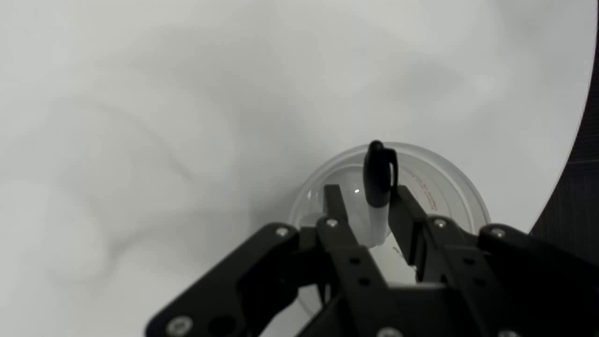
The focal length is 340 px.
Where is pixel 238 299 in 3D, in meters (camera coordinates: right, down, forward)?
(-0.017, 0.034, 0.090)

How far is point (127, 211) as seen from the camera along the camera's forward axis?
265 millimetres

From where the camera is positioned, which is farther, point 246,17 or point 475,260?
point 246,17

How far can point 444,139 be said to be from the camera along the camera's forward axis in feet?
0.862

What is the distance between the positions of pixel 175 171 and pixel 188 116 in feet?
0.140

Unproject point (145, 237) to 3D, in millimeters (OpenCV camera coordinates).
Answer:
(-121, 52, 266)

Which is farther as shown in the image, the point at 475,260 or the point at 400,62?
the point at 400,62

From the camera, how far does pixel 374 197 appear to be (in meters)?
0.167

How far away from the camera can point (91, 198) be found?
264 mm

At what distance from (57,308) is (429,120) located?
1.065 feet

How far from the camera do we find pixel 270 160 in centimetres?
26.3

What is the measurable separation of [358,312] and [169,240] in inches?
8.81

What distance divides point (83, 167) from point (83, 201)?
26 mm

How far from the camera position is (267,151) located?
26.2cm

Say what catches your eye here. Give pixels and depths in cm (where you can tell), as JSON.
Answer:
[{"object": "clear plastic cup", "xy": [461, 179]}, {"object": "black marker", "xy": [378, 179], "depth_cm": 15.5}]

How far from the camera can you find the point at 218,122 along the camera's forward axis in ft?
0.855

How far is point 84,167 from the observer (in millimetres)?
263
